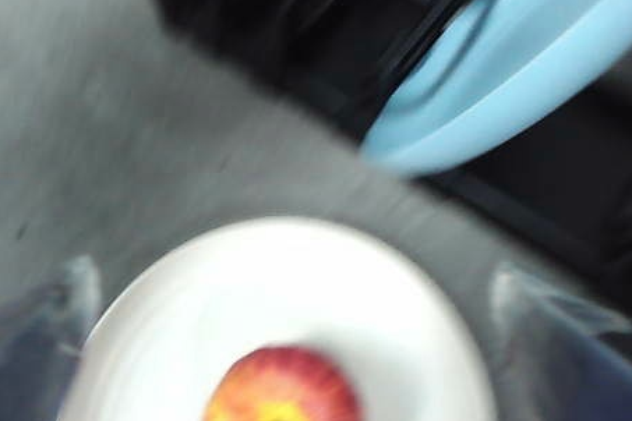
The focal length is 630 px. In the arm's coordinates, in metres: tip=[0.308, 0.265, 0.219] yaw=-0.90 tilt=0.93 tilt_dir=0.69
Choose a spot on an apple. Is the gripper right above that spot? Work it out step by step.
Apple: pixel (281, 420)
Spot straight below the gripper: (298, 407)
Error right in the image ≈ -0.007 m
Error up in the image ≈ -0.005 m
Image right, in the arm's axes = (cos(yaw), sin(yaw)) = (cos(-0.90), sin(-0.90)) = (0.622, -0.783)
Image up, in the arm's axes = (-sin(yaw), cos(yaw)) = (0.783, 0.622)
Move = error right × image right + error up × image up = -0.007 × (0.622, -0.783) + (-0.005) × (0.783, 0.622) = (-0.008, 0.002) m
Goal = tip + move = (0.308, 0.265) + (-0.008, 0.002) = (0.300, 0.267) m
Distance to move = √((-0.008)² + 0.002²) = 0.008 m
Lined up (within 0.02 m)? 0.008 < 0.02, so yes
